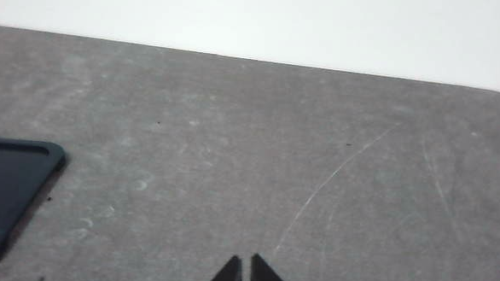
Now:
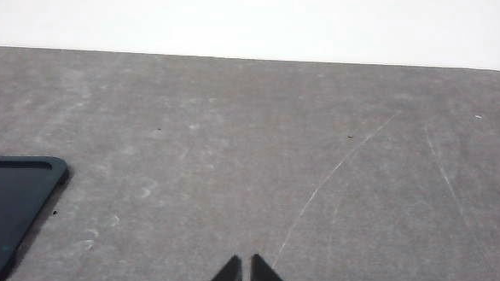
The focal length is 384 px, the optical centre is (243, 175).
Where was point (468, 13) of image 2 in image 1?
[471, 31]
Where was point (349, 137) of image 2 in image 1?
[347, 144]
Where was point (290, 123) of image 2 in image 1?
[290, 126]
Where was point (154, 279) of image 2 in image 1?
[147, 273]
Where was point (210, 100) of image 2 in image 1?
[211, 97]
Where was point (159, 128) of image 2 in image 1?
[159, 121]
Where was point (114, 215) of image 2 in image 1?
[109, 206]
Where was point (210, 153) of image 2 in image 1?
[209, 150]
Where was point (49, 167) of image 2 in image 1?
[46, 153]
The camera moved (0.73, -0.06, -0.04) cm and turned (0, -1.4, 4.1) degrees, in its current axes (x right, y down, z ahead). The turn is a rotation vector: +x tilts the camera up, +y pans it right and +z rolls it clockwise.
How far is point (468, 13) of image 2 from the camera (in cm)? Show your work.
In image 1: (471, 31)
Lens distortion: small
With the camera's turn undone = (471, 31) rotated by (0, 1.4, -4.1) degrees = (473, 12)
Shift in x = 473 - 468 = 5 px, too small to triangulate
Estimated depth ≈ 64.0 cm
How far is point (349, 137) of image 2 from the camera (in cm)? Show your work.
In image 1: (347, 144)
Lens distortion: small
With the camera's turn undone = (347, 144) rotated by (0, 1.4, -4.1) degrees = (355, 136)
Shift in x = 355 - 349 = 6 px, too small to triangulate
Estimated depth ≈ 45.9 cm
